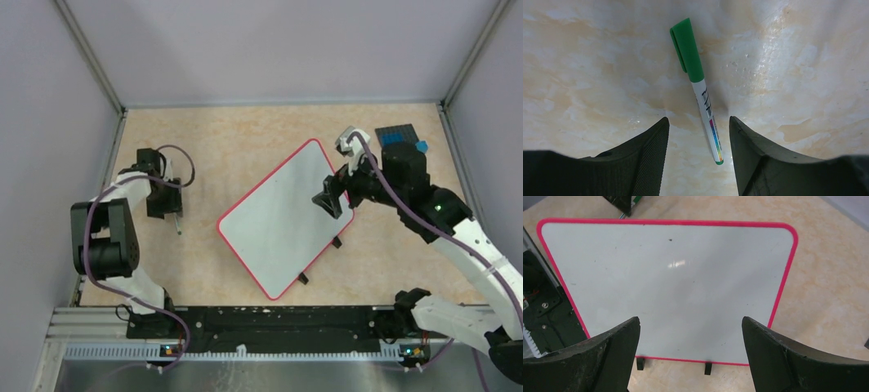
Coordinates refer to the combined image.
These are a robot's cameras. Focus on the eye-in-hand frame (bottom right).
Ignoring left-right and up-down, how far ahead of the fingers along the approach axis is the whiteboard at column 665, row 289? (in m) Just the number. 0.105
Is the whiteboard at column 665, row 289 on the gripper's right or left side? left
